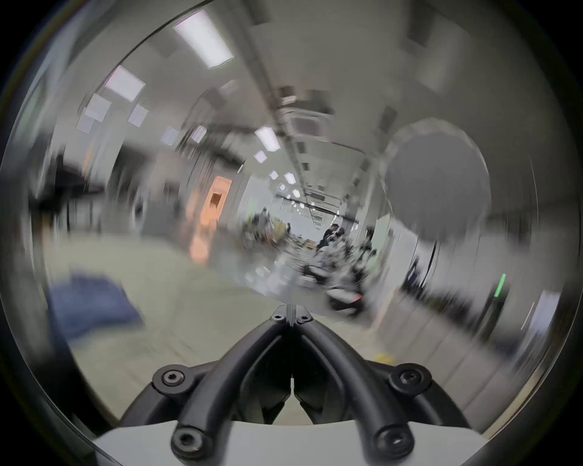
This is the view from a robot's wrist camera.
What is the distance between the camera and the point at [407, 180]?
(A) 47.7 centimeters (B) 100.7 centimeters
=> B
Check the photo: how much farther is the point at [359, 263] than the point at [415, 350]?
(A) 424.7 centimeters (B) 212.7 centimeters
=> B
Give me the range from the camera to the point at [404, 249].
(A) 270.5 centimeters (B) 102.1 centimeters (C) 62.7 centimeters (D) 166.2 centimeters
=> A
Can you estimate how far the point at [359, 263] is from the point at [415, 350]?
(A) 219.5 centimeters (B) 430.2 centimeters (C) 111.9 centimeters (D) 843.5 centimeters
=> A
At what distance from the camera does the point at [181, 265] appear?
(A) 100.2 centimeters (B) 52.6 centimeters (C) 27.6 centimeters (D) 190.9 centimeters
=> A
